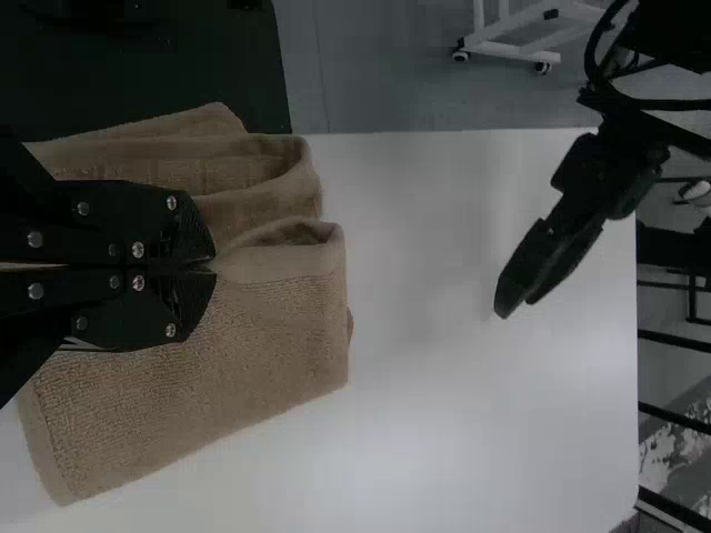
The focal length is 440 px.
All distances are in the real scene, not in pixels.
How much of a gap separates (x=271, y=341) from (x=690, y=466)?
354.9cm

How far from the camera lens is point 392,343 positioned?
415 mm

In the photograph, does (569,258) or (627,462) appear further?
(627,462)

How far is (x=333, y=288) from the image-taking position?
32.1 cm

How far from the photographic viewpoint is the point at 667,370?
8.383ft

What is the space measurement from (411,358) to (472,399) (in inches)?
4.08

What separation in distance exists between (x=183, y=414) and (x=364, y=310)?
17.4cm

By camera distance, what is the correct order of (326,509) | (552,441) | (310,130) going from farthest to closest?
(310,130) → (552,441) → (326,509)

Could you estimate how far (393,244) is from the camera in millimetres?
407

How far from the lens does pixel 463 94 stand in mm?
1498

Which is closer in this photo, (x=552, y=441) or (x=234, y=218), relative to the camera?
(x=234, y=218)

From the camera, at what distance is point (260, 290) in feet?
0.949

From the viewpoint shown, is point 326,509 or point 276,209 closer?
point 276,209

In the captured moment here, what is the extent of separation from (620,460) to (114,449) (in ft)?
2.289

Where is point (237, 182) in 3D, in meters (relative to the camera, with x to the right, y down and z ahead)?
(-0.089, -0.059, 0.314)

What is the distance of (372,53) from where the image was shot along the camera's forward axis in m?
1.306

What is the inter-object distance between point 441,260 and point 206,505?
11.63 inches

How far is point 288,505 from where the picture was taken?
1.208 feet

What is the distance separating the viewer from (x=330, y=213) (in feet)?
1.215

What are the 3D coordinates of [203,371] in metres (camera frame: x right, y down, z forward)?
(-0.102, 0.070, 0.283)

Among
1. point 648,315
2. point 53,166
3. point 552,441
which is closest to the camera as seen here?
point 53,166

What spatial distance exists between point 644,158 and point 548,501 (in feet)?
1.523

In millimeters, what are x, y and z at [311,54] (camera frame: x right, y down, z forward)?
(-136, -584, 1214)
